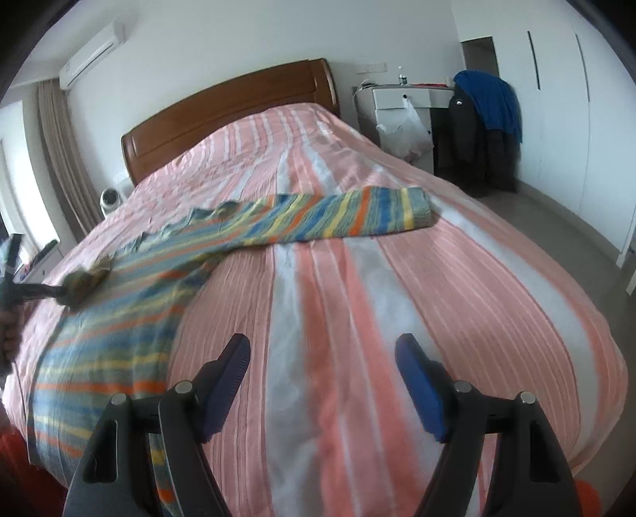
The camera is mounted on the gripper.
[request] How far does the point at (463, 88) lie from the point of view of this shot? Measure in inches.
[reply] The point at (463, 88) sits about 40.8 in away.
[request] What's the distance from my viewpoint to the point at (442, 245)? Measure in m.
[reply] The camera is 0.202 m from the point at (442, 245).
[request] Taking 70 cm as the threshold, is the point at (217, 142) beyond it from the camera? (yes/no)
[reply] yes
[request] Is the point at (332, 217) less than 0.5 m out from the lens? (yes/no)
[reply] yes
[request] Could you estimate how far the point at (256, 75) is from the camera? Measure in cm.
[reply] The depth is 134.6 cm.
